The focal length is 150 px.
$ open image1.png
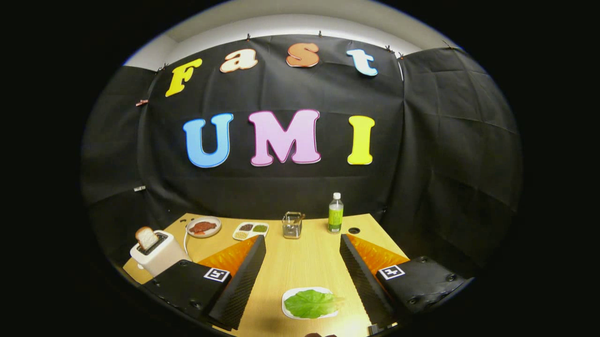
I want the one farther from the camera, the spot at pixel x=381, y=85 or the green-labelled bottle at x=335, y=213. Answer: It's the spot at pixel x=381, y=85.
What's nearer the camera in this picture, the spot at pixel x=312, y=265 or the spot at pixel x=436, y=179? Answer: The spot at pixel x=312, y=265 is closest.
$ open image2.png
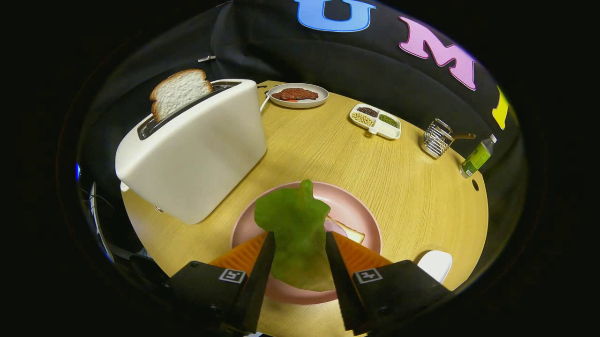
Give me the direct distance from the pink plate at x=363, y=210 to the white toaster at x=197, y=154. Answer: Close to 22.8 cm.
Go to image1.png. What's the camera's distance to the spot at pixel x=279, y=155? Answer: Roughly 74.7 cm.
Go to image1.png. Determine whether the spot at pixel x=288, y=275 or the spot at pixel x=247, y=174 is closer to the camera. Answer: The spot at pixel x=288, y=275 is the nearer one.
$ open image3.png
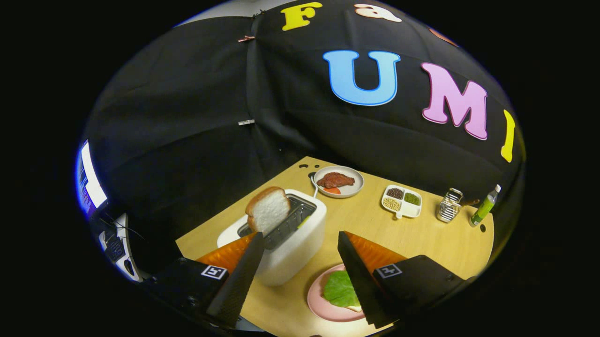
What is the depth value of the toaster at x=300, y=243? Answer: It's about 21.5 cm away.
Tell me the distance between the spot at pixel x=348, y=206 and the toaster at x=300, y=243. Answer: 30.2 cm or so.
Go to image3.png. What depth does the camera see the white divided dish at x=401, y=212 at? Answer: Roughly 40.8 cm.
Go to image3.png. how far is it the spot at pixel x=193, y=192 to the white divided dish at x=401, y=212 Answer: 90.9 cm or so.
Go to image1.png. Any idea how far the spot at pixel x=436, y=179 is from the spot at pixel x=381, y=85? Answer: Roughly 71.9 cm in a straight line.
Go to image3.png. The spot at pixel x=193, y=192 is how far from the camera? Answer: The camera is 63.7 cm from the spot at pixel x=193, y=192.
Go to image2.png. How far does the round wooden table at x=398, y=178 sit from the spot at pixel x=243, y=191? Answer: I get 30.0 cm.
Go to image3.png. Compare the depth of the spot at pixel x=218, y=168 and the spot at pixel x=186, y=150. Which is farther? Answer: It would be the spot at pixel x=218, y=168.
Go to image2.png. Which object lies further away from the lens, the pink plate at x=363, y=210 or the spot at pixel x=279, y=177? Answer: The farther one is the spot at pixel x=279, y=177.
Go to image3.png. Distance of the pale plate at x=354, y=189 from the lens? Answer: 54.5 cm, roughly.
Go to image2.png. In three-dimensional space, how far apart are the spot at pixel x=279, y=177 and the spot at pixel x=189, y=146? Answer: Around 16.1 cm, point to point.
